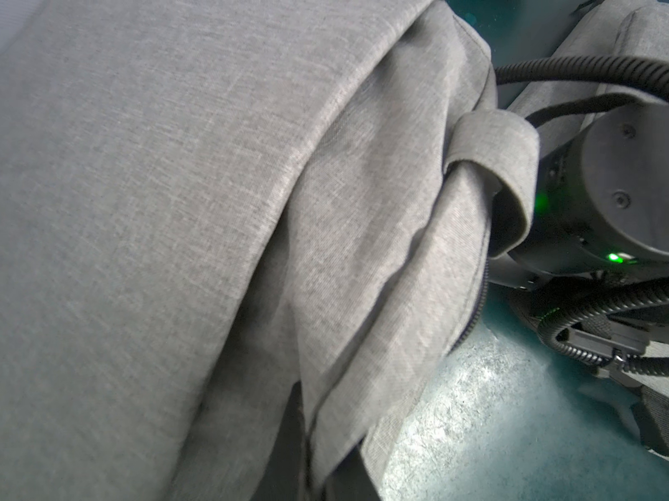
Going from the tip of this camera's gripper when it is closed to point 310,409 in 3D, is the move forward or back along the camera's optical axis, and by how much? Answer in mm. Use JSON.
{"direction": "back", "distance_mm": 20}

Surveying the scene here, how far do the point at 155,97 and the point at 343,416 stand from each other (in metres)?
0.12

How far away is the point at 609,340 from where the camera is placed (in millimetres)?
186

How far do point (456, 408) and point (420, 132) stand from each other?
0.793ft

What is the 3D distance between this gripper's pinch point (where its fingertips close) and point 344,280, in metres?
0.04

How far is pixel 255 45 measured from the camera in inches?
3.93

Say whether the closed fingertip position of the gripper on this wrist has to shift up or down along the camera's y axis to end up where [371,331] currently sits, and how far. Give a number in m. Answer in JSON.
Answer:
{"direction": "up", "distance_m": 0.028}

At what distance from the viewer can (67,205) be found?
9.8 centimetres

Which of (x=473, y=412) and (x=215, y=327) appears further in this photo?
(x=473, y=412)

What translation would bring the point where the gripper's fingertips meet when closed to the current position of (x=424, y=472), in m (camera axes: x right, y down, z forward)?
(0.080, 0.123, 0.145)

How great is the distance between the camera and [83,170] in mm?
100

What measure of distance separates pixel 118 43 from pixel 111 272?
0.307 feet

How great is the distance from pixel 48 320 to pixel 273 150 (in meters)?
0.10

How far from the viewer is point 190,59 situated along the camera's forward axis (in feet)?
0.34

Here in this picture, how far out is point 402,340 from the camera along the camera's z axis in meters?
0.08

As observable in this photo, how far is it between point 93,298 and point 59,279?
0.02 m

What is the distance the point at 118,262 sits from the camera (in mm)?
91

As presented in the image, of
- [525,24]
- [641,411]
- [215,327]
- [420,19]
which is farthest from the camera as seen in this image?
[525,24]

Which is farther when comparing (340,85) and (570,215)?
(570,215)

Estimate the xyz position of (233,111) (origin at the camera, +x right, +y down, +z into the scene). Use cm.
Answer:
(-3.5, -4.4, 9.2)

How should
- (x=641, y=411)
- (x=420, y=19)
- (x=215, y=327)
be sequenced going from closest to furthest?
(x=215, y=327)
(x=420, y=19)
(x=641, y=411)

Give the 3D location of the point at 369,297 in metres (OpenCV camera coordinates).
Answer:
(0.010, 0.012, 0.081)

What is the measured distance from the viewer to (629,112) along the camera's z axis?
123 millimetres

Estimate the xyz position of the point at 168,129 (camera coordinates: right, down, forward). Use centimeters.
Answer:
(-6.0, -4.1, 9.7)

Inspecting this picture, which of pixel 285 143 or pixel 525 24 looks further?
pixel 525 24

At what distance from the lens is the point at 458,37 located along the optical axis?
0.11 m

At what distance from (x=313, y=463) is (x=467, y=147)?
0.311 ft
